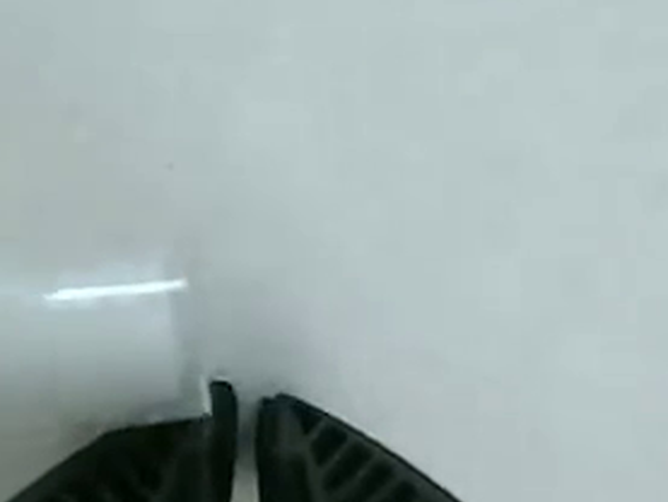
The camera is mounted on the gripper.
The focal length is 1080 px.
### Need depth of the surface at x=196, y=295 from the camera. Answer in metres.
roughly 0.131 m

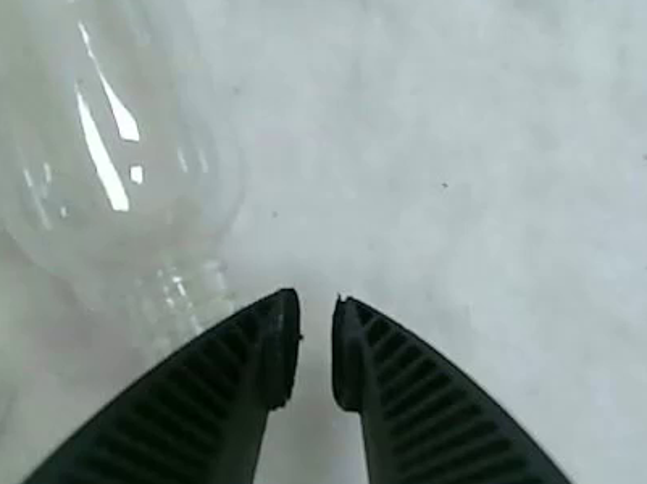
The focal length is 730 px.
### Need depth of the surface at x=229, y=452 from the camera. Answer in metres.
roughly 0.102 m

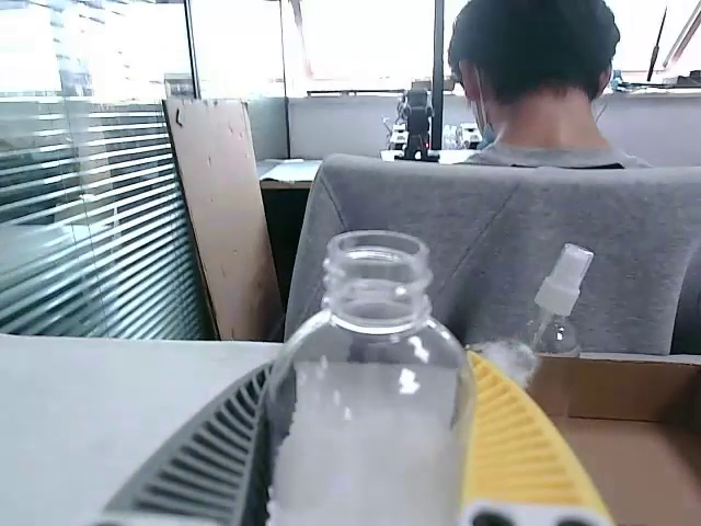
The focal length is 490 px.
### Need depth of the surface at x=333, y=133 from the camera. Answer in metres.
roughly 2.725 m

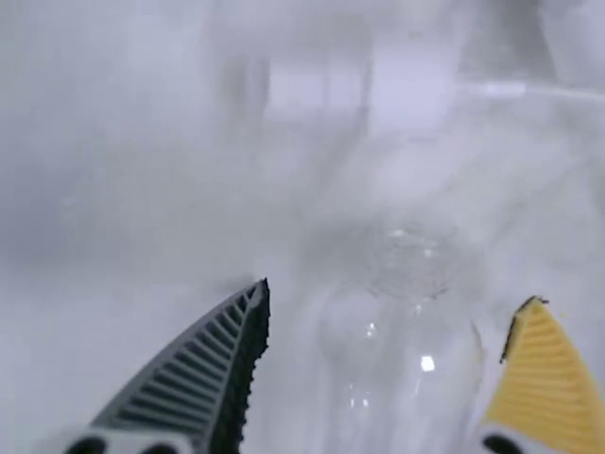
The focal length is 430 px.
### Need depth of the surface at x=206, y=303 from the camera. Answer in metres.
roughly 0.133 m

